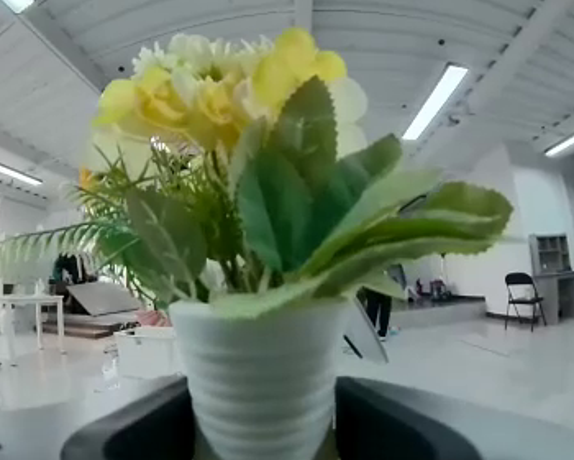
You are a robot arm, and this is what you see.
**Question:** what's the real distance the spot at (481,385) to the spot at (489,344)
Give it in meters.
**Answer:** 1.25

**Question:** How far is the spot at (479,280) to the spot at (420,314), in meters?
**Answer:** 1.37

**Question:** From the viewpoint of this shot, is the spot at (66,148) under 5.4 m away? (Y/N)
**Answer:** Y

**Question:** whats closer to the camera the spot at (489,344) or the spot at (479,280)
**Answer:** spot at (489,344)

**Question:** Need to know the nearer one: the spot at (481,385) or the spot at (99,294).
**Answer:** spot at (481,385)

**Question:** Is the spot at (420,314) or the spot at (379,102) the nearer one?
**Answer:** spot at (379,102)

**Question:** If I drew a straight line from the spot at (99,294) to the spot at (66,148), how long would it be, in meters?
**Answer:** 3.35

